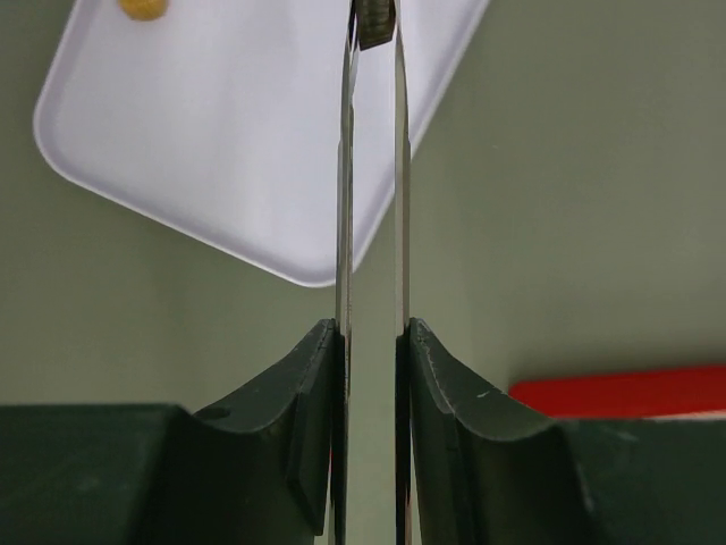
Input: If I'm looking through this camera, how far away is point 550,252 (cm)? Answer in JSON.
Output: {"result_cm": 32.5}
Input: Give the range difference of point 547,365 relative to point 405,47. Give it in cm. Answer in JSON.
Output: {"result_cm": 5.0}
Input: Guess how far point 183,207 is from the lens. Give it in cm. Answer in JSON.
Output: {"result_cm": 29.4}
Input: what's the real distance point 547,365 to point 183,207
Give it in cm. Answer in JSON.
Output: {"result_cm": 28.9}
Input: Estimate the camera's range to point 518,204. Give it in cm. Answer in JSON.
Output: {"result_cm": 31.7}
